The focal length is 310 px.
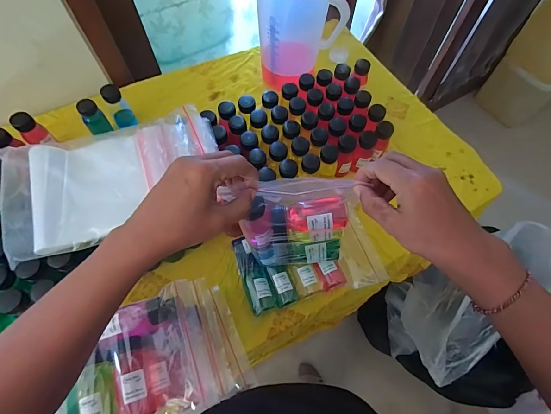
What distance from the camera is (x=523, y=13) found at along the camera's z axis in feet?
4.172

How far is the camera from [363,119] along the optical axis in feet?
1.933

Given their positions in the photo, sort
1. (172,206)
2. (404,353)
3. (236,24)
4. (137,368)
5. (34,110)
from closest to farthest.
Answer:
(172,206), (137,368), (34,110), (236,24), (404,353)

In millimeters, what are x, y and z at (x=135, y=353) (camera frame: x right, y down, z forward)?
(-169, 179, 387)

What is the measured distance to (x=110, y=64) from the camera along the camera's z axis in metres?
0.662

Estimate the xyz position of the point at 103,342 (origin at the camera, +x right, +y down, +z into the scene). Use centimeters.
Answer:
(-20.4, 16.2, 38.2)

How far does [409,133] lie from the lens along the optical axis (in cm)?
66.6

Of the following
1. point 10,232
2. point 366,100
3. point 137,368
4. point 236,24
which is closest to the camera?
point 137,368

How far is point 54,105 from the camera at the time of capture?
0.688 m

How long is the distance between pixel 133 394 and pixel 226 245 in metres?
0.251

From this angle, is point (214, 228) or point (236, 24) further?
point (236, 24)

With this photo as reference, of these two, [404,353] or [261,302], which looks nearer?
[261,302]

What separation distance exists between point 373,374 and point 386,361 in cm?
8.0

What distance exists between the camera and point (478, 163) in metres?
0.629

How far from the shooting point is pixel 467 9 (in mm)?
1122

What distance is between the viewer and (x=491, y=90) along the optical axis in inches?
64.45

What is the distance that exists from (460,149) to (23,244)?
76.7cm

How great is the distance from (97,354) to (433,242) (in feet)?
1.281

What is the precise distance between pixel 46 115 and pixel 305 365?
1.109 m

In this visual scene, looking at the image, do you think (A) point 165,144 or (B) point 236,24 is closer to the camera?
(A) point 165,144

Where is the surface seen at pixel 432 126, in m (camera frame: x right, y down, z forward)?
(0.338, -0.171, 0.660)

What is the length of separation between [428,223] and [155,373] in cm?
36.3

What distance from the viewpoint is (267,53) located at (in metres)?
0.649
